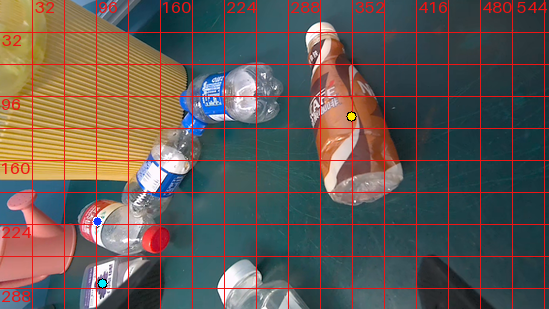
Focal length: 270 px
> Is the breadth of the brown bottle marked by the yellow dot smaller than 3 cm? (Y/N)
N
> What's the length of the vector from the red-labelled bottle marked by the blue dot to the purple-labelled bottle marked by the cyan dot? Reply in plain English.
The segment joining the red-labelled bottle marked by the blue dot and the purple-labelled bottle marked by the cyan dot has a length of 8.4 cm.
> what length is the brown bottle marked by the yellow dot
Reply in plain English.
The span of the brown bottle marked by the yellow dot along its longest direction is 16.7 cm.
